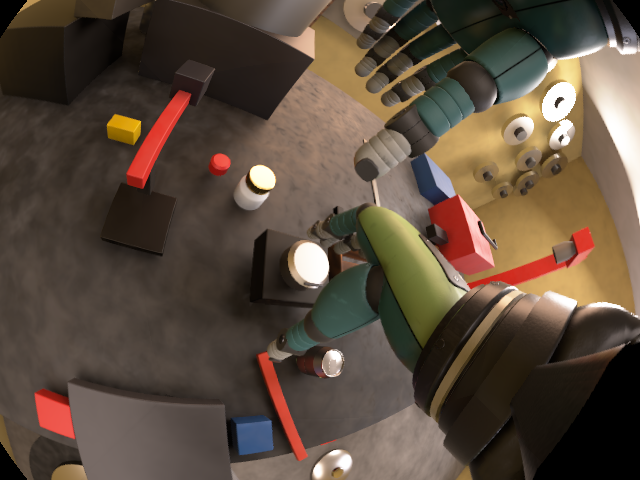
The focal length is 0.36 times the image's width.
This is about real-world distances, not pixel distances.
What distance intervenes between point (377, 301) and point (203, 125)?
472 mm

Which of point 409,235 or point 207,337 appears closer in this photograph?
point 409,235

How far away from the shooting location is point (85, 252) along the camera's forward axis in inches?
7.74

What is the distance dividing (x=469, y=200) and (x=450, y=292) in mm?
4159

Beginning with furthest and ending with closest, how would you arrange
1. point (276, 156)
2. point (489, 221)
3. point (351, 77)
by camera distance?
point (489, 221)
point (351, 77)
point (276, 156)

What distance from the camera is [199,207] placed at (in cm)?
33.6

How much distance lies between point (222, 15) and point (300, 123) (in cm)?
36.8

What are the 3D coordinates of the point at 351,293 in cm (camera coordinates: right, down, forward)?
(1.4, 2.4, 9.8)

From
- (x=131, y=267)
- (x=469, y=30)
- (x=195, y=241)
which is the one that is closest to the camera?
(x=469, y=30)

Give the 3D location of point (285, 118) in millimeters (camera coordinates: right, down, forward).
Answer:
(-93, -326, 548)

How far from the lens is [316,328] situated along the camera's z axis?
11.8 cm

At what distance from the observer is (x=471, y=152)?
90.71 inches

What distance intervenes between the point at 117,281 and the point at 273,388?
27.8cm

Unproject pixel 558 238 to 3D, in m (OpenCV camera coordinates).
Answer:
(3.686, -0.023, 2.134)

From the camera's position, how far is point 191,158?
1.149ft

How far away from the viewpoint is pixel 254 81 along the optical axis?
0.396 meters

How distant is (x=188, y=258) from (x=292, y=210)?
227 mm

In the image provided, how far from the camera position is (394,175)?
82.7 cm

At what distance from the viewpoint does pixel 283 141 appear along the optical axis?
0.511 metres

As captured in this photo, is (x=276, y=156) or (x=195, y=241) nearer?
(x=195, y=241)

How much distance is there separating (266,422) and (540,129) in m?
3.629

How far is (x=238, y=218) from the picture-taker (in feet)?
1.232

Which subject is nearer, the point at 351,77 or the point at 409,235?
the point at 409,235
